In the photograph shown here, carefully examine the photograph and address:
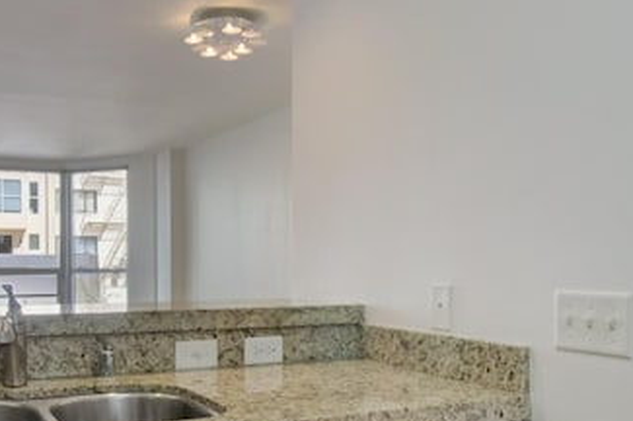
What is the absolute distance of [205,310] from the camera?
68.1 inches

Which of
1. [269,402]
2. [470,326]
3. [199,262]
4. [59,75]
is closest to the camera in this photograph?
[269,402]

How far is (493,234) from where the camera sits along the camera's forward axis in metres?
1.57

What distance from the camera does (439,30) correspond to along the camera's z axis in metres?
1.77

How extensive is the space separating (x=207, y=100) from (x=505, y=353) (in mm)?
3957

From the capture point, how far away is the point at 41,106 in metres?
4.91

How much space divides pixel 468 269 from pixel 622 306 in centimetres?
38

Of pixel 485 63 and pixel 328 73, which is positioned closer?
pixel 485 63

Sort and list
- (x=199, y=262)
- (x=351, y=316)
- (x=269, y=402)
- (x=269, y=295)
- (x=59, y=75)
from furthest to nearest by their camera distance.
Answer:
(x=199, y=262)
(x=269, y=295)
(x=59, y=75)
(x=351, y=316)
(x=269, y=402)

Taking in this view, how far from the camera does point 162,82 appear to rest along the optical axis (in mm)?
4495

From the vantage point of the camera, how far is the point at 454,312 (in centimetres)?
165

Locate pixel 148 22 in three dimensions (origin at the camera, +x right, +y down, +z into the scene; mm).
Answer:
(-869, -960, 3360)

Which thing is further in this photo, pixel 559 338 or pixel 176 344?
pixel 176 344

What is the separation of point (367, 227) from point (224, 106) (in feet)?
11.6

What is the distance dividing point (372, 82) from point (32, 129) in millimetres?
4666

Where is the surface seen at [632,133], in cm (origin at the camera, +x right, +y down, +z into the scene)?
(56, -13, 133)

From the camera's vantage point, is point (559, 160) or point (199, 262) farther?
point (199, 262)

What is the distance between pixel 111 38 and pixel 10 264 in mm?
4804

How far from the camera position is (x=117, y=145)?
6675 mm

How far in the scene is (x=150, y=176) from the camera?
23.8 ft

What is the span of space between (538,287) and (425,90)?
1.98 ft

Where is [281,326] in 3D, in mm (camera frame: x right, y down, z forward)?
(-103, 332, 1842)

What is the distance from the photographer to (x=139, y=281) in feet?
24.1
